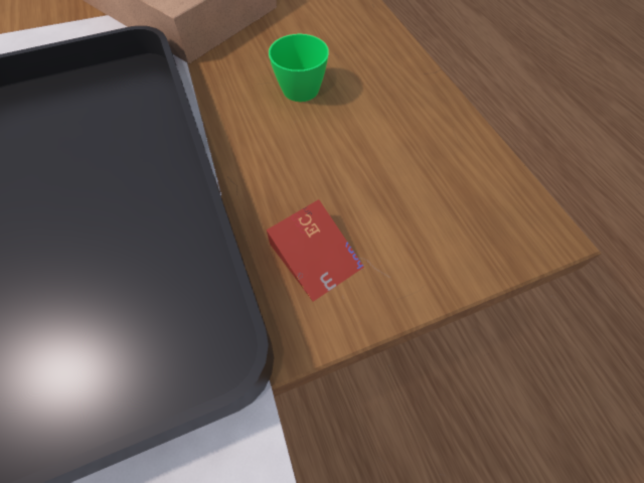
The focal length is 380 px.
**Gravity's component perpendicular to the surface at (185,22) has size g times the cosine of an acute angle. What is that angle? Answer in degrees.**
~90 degrees.

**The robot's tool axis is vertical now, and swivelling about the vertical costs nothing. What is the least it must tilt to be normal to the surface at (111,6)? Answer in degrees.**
~90 degrees.

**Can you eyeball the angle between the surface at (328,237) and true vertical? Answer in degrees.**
~70 degrees.

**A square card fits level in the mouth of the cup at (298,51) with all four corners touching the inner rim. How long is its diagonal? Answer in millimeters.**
~50 millimetres.

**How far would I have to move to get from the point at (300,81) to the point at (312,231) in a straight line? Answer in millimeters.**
~146 millimetres.

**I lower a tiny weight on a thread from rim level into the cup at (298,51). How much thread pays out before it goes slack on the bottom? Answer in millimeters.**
~37 millimetres.

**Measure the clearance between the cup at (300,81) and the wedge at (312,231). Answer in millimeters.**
~122 millimetres.

